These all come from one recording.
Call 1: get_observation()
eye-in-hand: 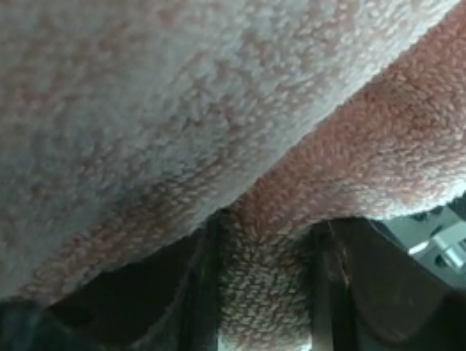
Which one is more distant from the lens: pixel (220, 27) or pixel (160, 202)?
pixel (160, 202)
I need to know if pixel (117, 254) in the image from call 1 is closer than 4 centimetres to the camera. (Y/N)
N
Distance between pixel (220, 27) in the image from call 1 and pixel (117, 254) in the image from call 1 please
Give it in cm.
3.5
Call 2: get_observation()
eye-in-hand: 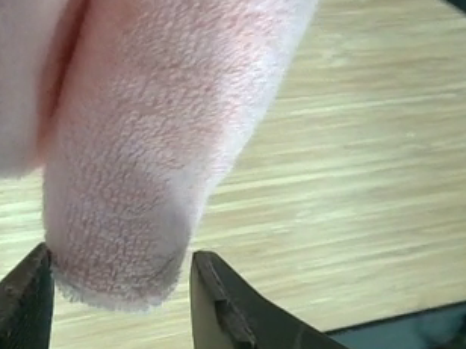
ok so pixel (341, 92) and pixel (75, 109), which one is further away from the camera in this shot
pixel (341, 92)
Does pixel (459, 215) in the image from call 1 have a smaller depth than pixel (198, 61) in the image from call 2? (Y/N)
N
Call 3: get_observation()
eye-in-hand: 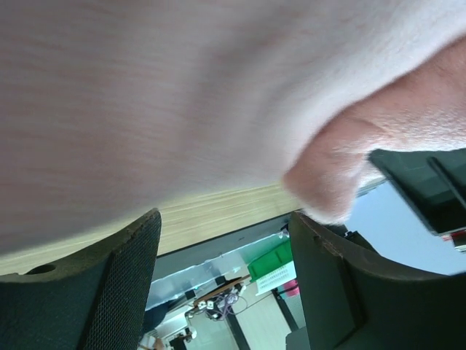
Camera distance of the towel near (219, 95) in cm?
11.5
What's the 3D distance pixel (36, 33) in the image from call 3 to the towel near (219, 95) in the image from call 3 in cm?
6.4
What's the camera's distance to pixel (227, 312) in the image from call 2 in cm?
10.3
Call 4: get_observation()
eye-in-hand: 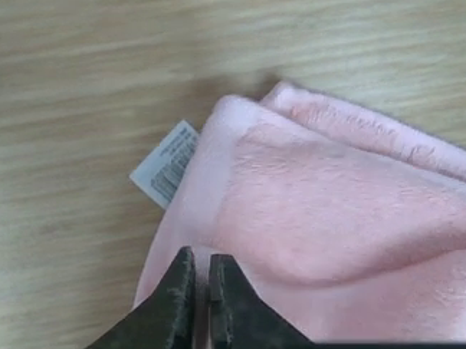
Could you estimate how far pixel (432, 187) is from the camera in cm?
21.3
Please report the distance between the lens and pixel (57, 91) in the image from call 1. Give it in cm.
6.7
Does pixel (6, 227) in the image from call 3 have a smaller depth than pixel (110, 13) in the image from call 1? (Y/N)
N
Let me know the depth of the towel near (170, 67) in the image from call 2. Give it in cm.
12.9
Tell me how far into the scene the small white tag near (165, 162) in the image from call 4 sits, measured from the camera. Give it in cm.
20.9
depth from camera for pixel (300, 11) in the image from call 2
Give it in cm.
13.3
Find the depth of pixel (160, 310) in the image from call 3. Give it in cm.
79.4
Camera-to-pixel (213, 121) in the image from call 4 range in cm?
19.4
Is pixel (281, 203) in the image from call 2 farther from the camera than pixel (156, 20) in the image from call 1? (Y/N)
Y
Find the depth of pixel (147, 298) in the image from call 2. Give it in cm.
14.9
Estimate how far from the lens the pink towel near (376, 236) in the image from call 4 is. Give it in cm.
21.1
